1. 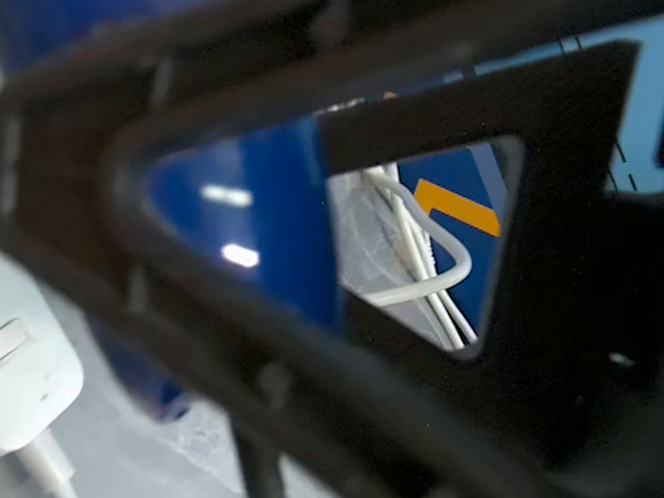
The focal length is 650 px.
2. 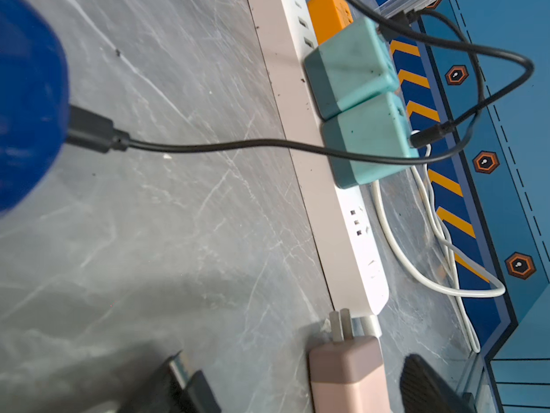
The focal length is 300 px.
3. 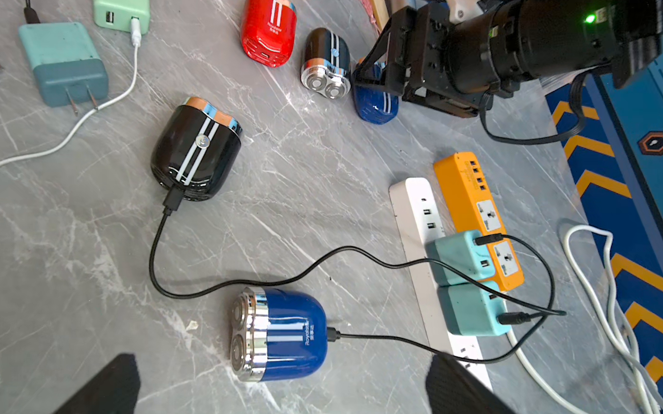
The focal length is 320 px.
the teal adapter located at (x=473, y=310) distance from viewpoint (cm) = 30.3
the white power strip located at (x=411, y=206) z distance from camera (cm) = 34.9
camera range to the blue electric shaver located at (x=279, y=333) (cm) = 21.3
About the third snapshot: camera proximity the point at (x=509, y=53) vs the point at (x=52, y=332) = point at (x=52, y=332)
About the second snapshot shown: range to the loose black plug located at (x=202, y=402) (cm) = 9.3
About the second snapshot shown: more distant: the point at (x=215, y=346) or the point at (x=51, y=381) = point at (x=215, y=346)
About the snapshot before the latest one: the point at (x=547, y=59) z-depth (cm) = 53.7
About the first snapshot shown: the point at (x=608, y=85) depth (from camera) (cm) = 11.6
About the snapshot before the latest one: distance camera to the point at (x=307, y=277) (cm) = 17.7
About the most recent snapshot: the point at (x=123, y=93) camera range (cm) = 21.7
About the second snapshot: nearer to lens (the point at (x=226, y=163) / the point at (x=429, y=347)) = point at (x=226, y=163)
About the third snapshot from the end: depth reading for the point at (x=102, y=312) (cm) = 5.4
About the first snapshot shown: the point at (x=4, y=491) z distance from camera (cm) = 17.0
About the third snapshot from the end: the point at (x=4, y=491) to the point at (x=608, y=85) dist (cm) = 17.2
